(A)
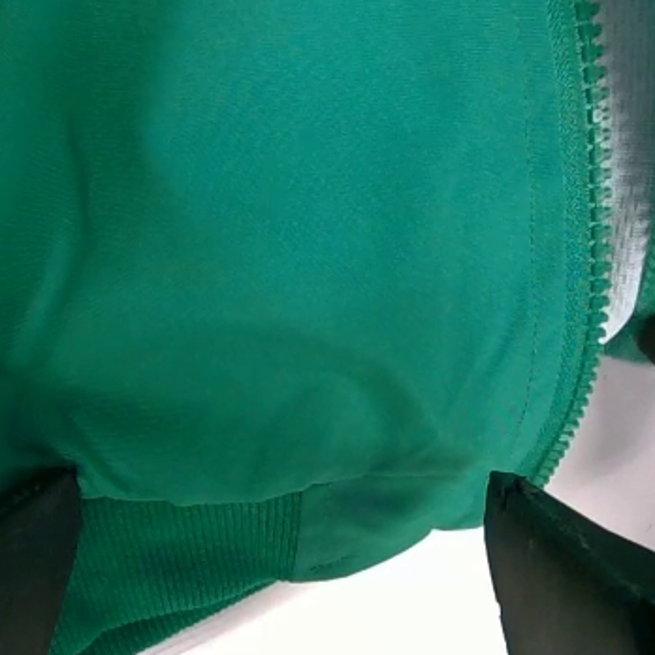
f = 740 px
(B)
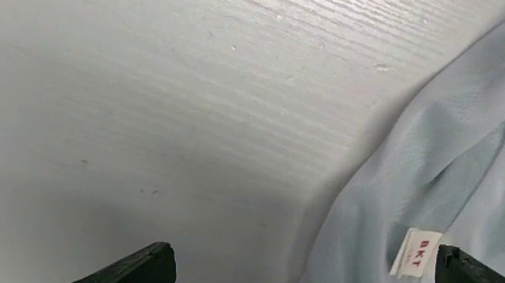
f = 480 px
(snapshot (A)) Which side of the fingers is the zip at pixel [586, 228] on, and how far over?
right by 0.057 meters
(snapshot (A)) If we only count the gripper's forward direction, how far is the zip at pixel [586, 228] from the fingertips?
0.030 meters
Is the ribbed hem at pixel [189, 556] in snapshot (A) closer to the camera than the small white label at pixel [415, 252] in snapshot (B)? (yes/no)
yes
